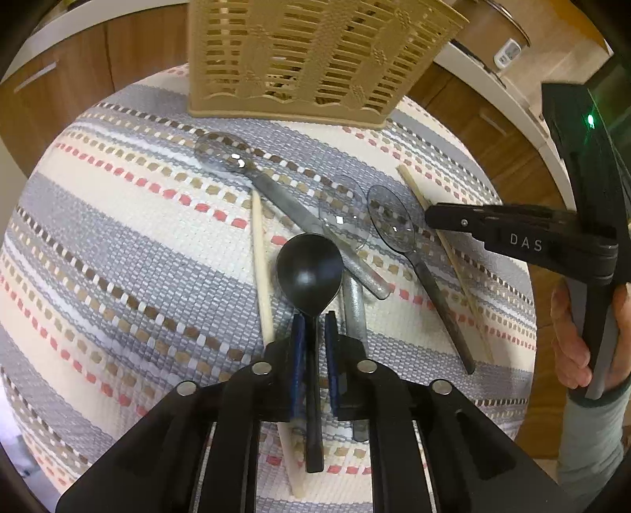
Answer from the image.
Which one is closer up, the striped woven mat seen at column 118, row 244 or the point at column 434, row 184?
The striped woven mat seen at column 118, row 244

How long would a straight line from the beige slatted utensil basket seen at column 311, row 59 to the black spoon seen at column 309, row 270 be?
About 14.1 cm

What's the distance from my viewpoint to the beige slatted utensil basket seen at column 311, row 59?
About 12.3 cm

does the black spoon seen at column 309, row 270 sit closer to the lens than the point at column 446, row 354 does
Yes

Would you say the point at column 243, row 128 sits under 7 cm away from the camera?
No

